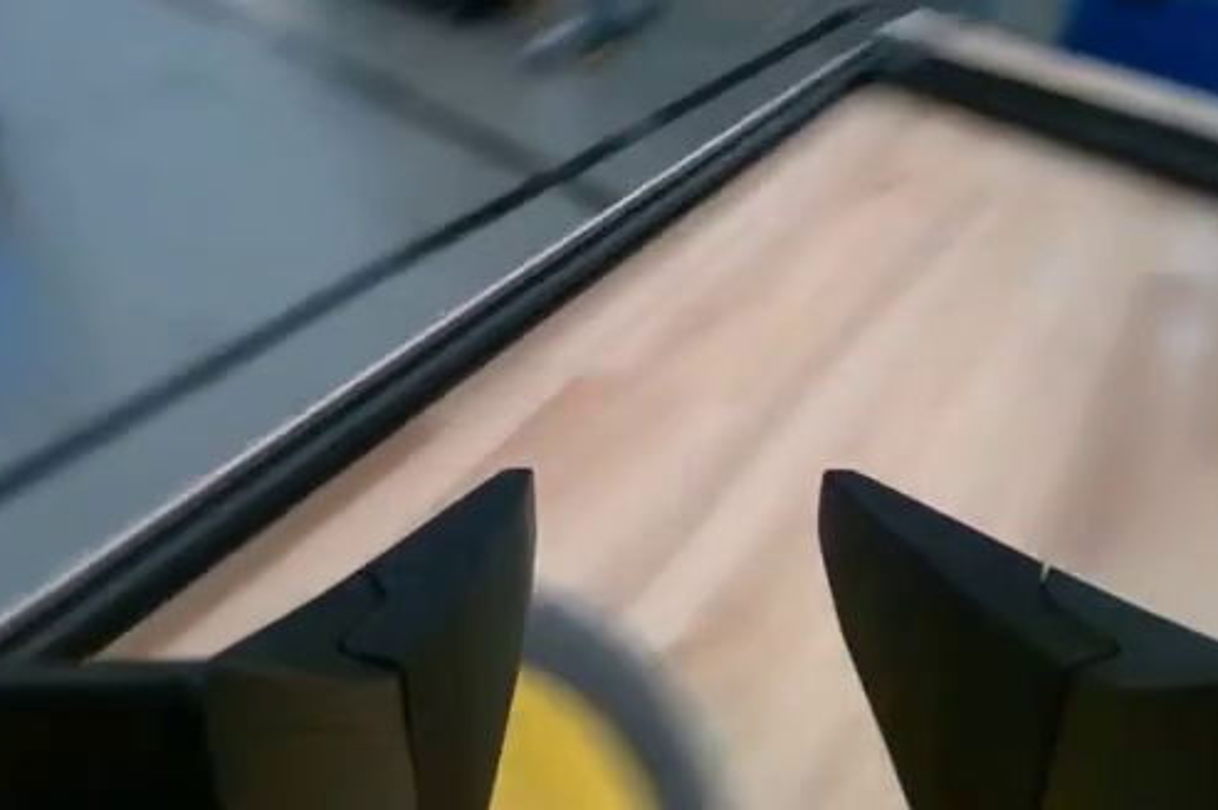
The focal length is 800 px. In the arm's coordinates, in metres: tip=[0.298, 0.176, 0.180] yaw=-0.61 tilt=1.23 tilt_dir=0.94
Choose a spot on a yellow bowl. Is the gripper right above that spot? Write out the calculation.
Yellow bowl: at (554, 751)
Where the gripper would land: below the picture
Offset right in the picture ≈ -0.018 m
Offset up in the picture ≈ 0.028 m
Picture right, in the arm's axes = (cos(yaw), sin(yaw)) = (cos(-0.61), sin(-0.61)) = (0.820, -0.573)
Picture up, in the arm's axes = (-sin(yaw), cos(yaw)) = (0.573, 0.820)
Move = offset right × picture right + offset up × picture up = -0.018 × (0.820, -0.573) + 0.028 × (0.573, 0.820) = (0.001, 0.033) m
Target = tip + move = (0.298, 0.176) + (0.001, 0.033) = (0.299, 0.209) m
Length of the move = √(0.001² + 0.033²) = 0.033 m
Lined up (within 0.02 m)? 0.033 ≥ 0.02, so no
